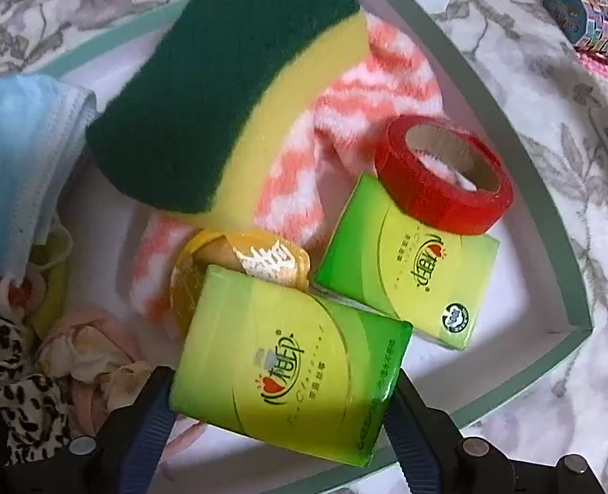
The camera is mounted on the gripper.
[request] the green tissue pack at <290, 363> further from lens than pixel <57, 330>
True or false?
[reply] False
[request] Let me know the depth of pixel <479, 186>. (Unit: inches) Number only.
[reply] 5.7
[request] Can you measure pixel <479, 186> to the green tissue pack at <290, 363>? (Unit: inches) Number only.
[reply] 4.3
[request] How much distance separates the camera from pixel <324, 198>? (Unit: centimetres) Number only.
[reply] 15.0
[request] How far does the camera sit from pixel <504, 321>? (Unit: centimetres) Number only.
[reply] 15.0
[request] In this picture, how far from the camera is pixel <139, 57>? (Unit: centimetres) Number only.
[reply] 17.8
